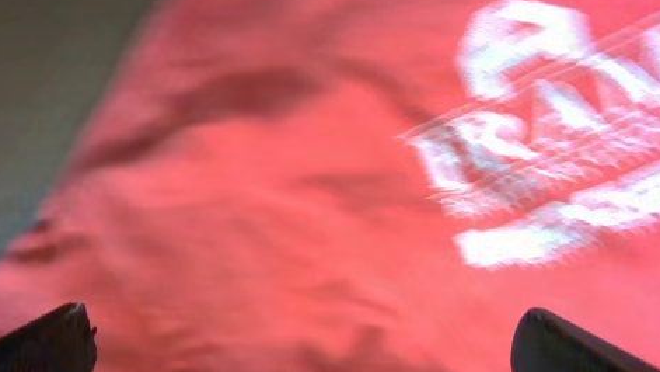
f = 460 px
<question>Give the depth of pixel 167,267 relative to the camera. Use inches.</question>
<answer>9.3 inches</answer>
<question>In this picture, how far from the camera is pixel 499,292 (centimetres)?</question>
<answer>20.6 centimetres</answer>
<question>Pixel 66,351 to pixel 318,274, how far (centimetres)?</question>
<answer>14.4 centimetres</answer>
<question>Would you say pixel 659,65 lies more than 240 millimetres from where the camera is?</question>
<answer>Nope</answer>
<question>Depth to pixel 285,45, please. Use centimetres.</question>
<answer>19.5 centimetres</answer>
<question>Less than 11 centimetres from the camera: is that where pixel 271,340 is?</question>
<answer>Nope</answer>
